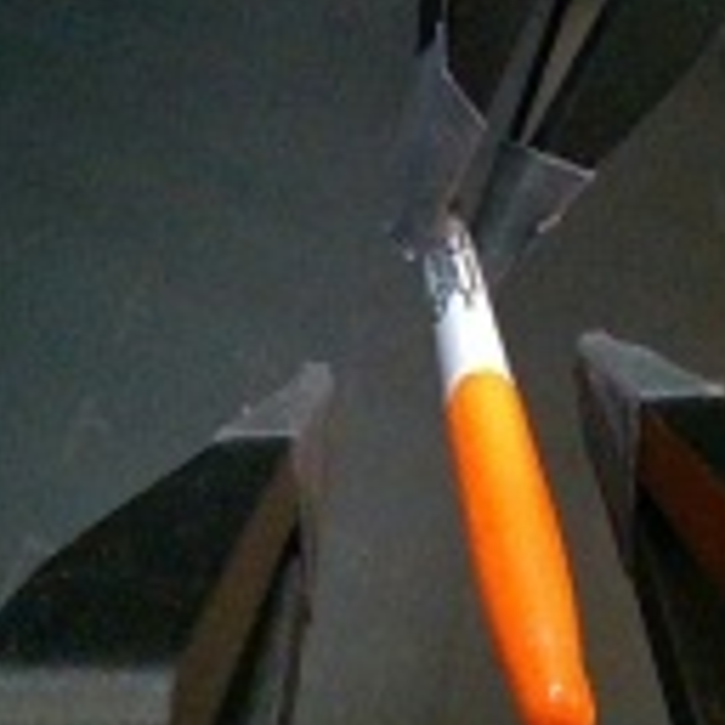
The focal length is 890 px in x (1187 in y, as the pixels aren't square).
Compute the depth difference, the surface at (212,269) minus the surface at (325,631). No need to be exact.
~60 mm
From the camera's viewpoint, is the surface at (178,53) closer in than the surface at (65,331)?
no
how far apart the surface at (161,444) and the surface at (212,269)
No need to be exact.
~67 mm
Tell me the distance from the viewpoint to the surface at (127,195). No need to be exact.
~388 mm
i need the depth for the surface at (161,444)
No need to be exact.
~338 mm
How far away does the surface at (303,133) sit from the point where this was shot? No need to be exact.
~425 mm
